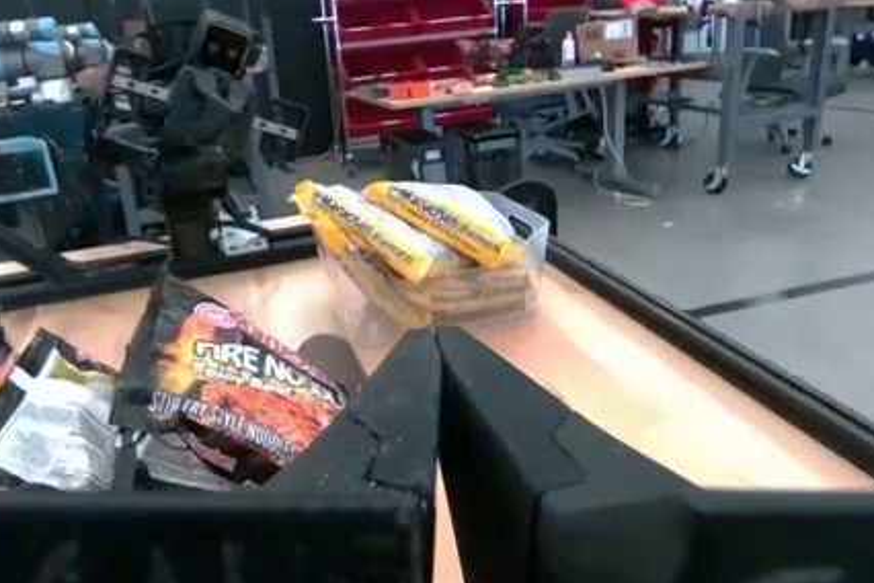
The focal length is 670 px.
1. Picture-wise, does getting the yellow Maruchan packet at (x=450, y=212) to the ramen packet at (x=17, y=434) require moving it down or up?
Down.
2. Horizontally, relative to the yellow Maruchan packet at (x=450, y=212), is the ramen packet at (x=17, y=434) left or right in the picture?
Left.
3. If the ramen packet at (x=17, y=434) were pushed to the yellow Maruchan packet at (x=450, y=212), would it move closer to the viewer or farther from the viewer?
Farther.
